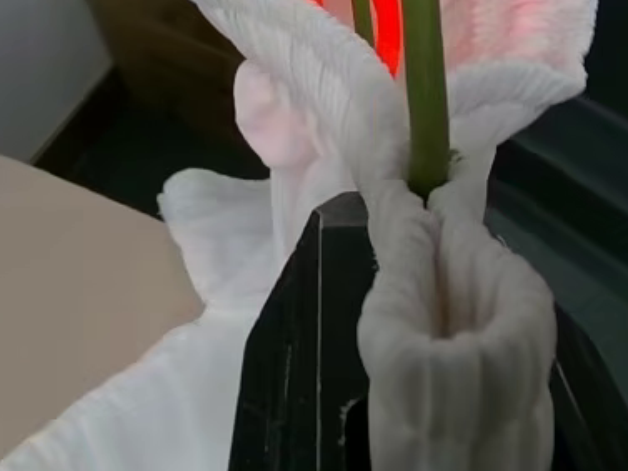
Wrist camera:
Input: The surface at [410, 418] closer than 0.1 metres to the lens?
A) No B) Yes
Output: B)
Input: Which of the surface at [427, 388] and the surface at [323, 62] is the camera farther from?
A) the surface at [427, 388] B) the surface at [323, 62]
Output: B)
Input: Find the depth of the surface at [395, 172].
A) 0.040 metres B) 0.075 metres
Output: B)
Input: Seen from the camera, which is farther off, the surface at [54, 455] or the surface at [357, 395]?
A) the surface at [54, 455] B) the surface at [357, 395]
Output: A)
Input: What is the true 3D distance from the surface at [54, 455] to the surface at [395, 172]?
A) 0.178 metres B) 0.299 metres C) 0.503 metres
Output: B)
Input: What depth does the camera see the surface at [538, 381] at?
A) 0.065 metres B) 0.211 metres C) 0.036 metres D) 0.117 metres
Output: A)
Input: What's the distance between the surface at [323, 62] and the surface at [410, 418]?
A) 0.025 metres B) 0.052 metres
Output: B)
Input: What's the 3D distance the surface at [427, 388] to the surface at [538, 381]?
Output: 0.012 metres
